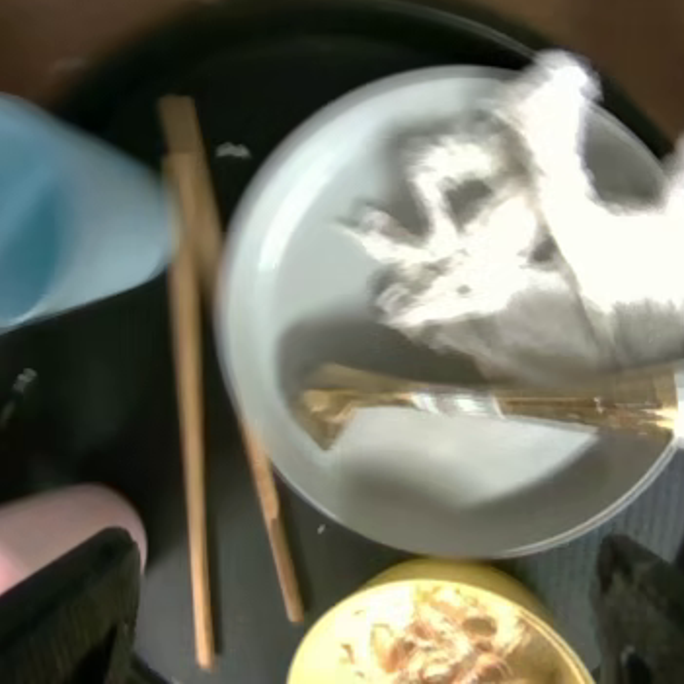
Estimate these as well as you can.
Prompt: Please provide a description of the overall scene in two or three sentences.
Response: A pale round plate rests on a dark surface, holding crumpled, translucent white material and a shiny gold-coloured implement. To its left are two slender wooden sticks resembling chopsticks, a light blue cup-like object and a rounded pink object. A yellow container with flaky, light brown contents stands at the bottom of the view.

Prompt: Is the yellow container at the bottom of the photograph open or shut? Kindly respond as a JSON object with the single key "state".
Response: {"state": "open"}

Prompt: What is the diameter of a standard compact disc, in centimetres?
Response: 12 centimetres.

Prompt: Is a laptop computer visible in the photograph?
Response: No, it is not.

Prompt: Robot, how far forward along the tool axis is the round white plate at 326,275 from your fingertips in meters? Answer in a sentence.
Response: The forward offset of the round white plate at 326,275 from the gripper's fingertips along the gripper's pointing direction is 0.186 metres.

